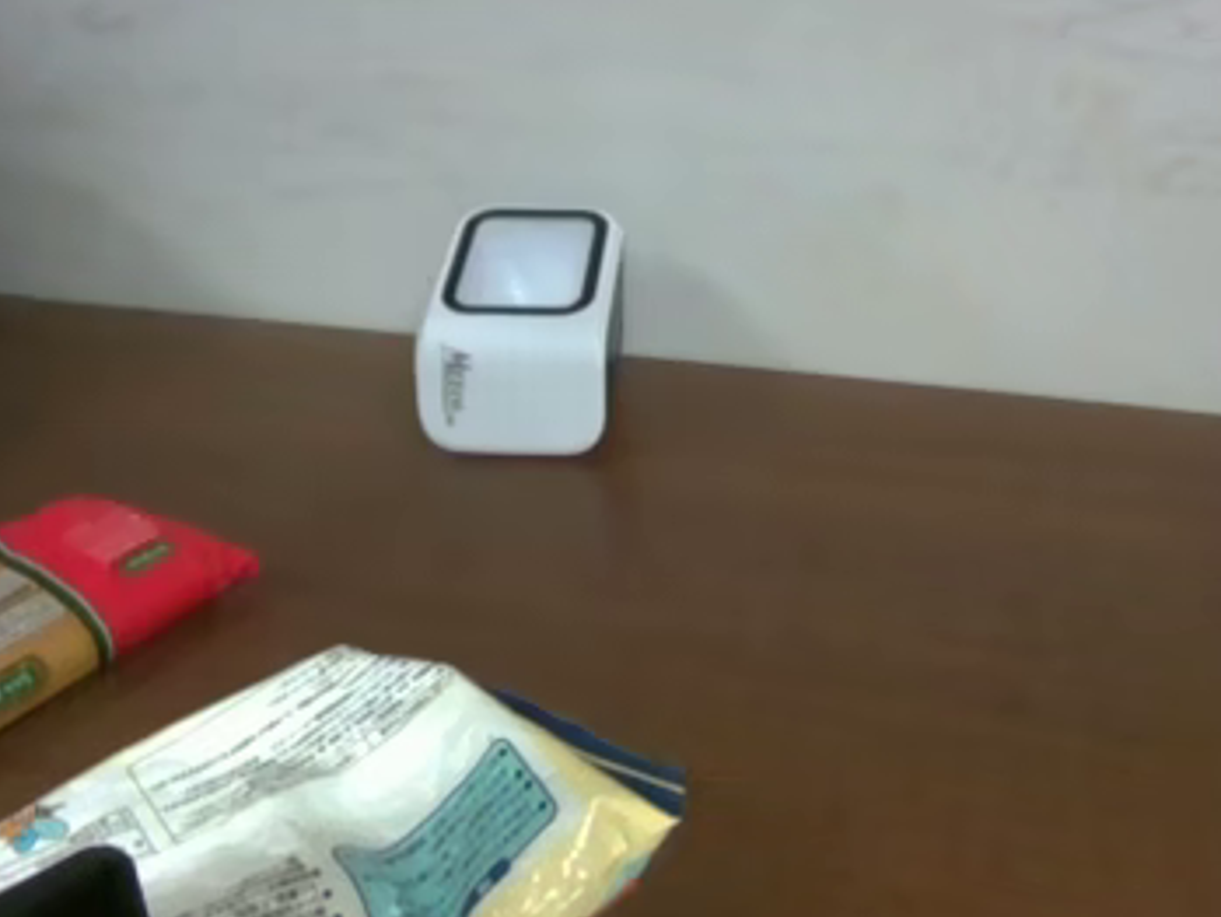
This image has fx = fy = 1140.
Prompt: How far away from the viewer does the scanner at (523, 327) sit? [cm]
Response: Roughly 53.1 cm from the viewpoint.

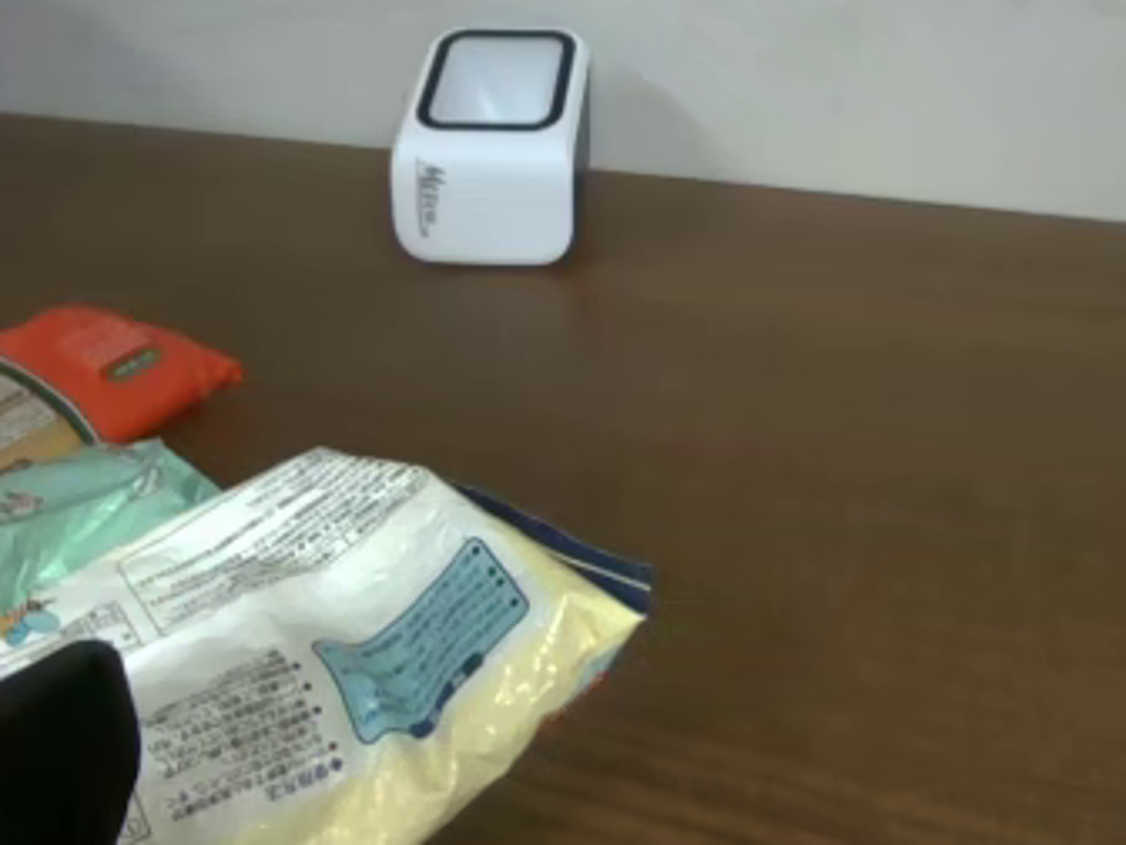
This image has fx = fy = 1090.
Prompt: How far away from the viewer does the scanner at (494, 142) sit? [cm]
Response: Roughly 53.0 cm from the viewpoint.

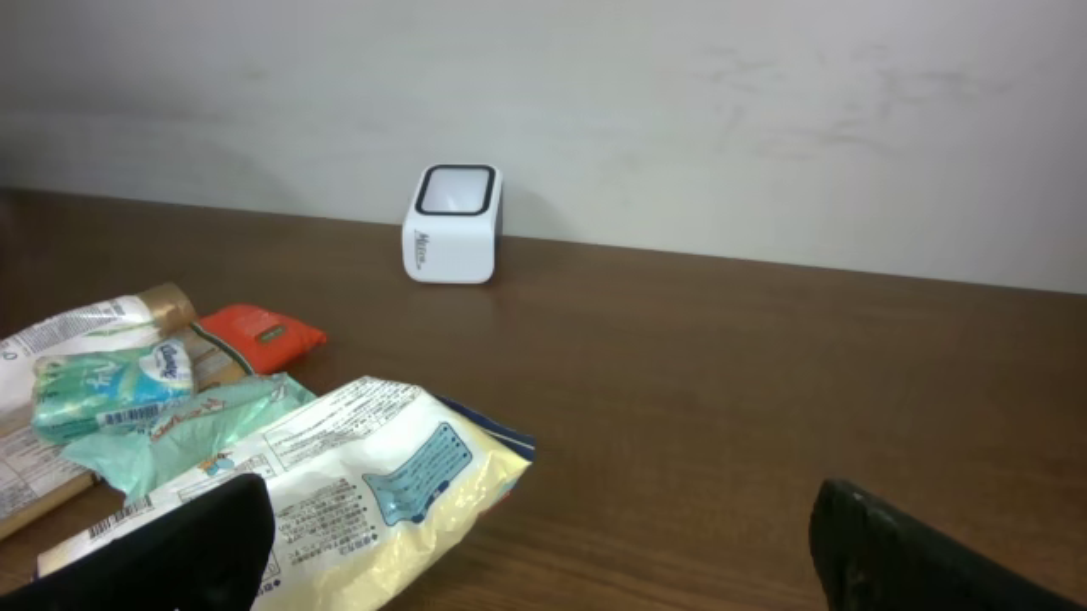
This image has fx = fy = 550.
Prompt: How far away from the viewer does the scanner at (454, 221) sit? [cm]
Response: Roughly 53.0 cm from the viewpoint.

